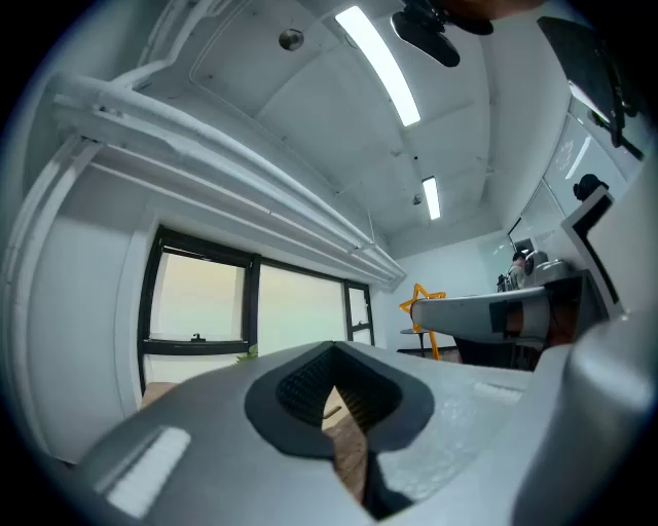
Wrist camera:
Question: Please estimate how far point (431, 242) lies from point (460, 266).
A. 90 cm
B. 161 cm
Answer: A

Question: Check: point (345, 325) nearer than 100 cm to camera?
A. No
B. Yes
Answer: A

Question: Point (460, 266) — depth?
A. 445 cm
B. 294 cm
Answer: B

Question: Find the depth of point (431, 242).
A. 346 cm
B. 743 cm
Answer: A

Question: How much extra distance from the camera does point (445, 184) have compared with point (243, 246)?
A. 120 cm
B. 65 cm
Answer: A

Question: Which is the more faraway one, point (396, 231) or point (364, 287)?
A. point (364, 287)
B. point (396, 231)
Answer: B

